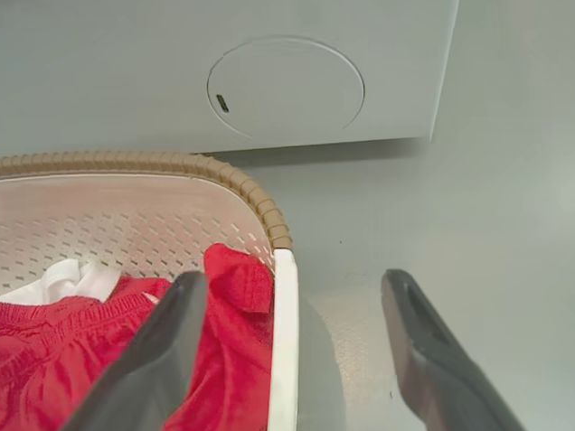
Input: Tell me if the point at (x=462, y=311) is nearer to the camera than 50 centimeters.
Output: yes
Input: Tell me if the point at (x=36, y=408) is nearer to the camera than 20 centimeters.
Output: no
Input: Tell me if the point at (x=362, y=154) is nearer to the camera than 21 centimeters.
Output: no
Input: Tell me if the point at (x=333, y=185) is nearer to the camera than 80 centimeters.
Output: yes
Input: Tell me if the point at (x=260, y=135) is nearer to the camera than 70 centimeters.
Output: yes
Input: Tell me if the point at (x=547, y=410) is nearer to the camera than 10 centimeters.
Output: no
